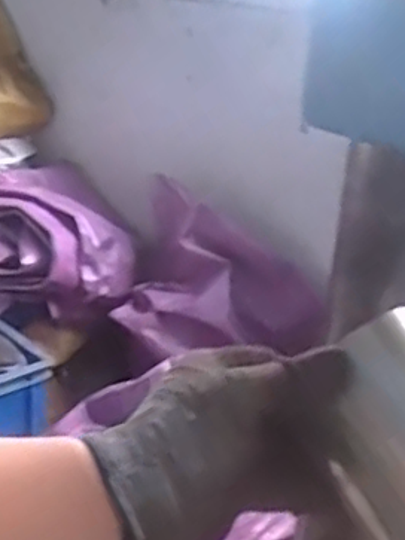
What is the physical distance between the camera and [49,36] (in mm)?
1700

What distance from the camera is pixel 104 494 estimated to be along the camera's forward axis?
387mm

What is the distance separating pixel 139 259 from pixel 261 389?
0.977 m

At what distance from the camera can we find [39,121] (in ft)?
5.656

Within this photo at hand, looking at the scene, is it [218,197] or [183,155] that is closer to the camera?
[218,197]

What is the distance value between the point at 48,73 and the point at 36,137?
0.139 meters

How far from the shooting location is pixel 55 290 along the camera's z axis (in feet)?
4.287

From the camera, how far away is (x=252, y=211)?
1.354 m

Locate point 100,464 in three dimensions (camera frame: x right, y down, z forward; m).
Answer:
(-0.047, 0.088, 0.390)

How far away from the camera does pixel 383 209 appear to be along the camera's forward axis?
0.545 metres

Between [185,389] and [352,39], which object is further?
[352,39]

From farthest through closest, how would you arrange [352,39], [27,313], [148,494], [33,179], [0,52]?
[0,52]
[33,179]
[27,313]
[352,39]
[148,494]

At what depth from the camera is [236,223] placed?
53.33 inches

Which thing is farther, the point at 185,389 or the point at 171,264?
the point at 171,264

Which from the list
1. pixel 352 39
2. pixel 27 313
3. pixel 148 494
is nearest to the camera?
pixel 148 494

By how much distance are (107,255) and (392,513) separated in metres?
0.977

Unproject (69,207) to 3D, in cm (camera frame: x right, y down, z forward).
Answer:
(-21.7, -10.2, 136.7)

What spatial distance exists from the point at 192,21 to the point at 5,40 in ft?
1.629

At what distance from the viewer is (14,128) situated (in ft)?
5.513

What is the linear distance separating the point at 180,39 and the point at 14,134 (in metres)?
0.425

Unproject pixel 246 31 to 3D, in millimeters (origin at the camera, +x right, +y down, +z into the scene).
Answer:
(74, -402, 1424)

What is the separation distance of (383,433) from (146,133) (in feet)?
4.240

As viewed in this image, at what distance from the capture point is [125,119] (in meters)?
1.695
